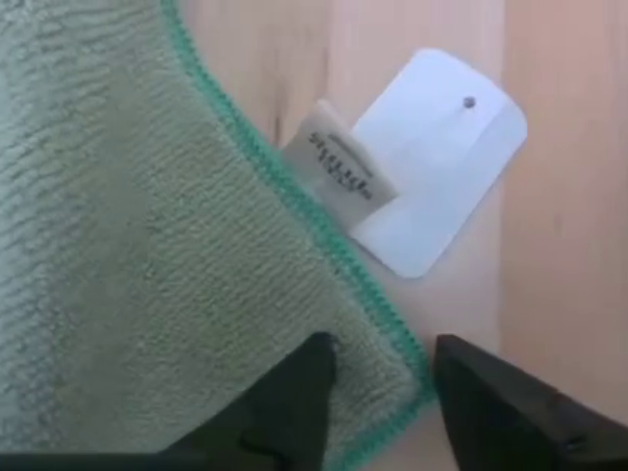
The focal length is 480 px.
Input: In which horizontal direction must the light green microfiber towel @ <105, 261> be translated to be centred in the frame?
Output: right
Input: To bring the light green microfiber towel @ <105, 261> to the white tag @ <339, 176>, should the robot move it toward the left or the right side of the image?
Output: right
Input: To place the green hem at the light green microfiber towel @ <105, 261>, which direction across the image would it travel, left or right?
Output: left
